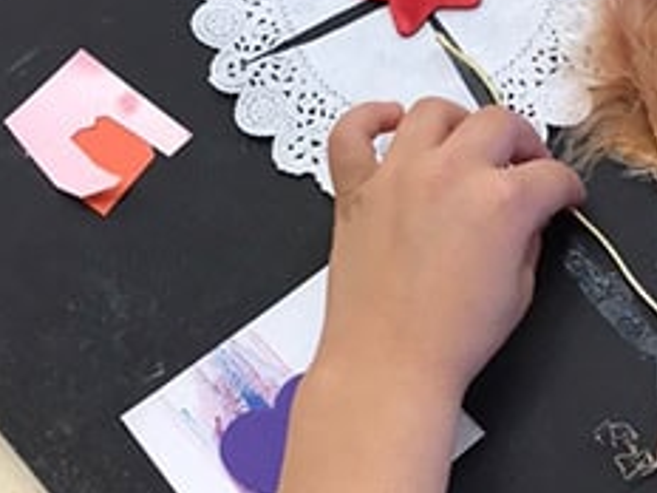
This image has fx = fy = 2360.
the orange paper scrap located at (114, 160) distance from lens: 787mm.
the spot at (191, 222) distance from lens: 778mm.
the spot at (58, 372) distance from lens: 760mm.
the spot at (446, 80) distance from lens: 795mm.
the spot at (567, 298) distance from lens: 757mm.
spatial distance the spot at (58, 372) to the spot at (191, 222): 66mm.
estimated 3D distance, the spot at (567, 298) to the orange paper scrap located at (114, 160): 159mm.
